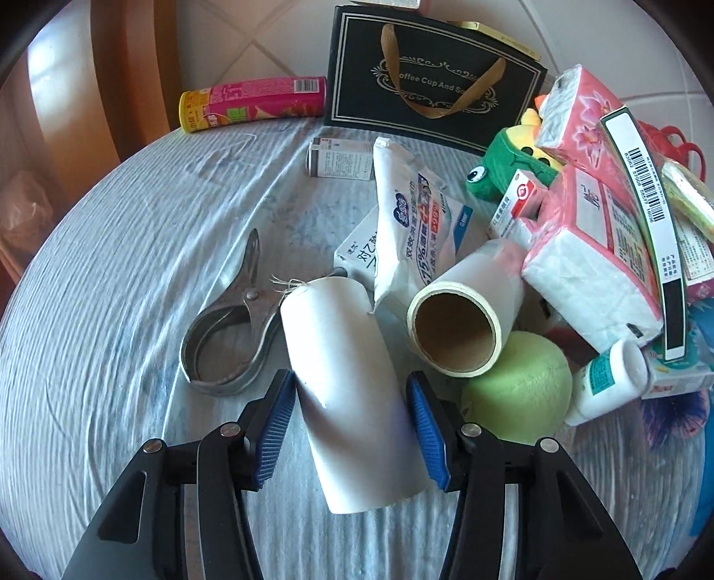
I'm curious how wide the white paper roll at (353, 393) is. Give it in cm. 4.2 cm
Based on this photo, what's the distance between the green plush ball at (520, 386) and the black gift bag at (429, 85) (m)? 0.347 m
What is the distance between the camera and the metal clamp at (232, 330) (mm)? 149 mm
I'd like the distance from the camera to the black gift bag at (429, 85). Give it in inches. 10.0 in
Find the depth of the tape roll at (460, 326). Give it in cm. 12.4 cm
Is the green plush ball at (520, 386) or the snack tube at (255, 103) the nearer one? the green plush ball
